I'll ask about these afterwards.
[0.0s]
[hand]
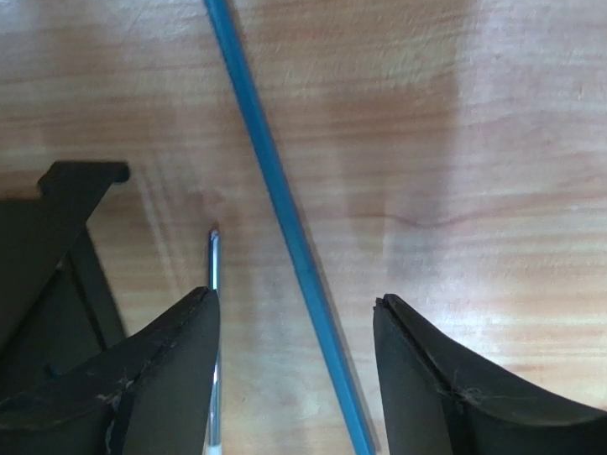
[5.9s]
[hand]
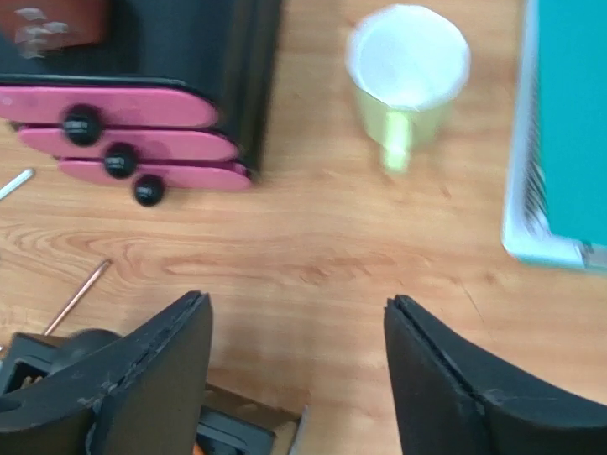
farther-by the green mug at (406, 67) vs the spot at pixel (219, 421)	0.06 meters.
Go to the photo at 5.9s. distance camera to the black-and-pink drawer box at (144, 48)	0.35 meters.
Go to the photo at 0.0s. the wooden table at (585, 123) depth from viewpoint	0.13 meters.
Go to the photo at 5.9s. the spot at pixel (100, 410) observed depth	0.07 meters.
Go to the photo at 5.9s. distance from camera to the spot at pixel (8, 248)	0.53 meters.
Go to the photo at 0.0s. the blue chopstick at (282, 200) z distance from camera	0.15 meters.
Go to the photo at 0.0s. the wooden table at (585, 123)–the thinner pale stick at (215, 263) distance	0.10 meters.
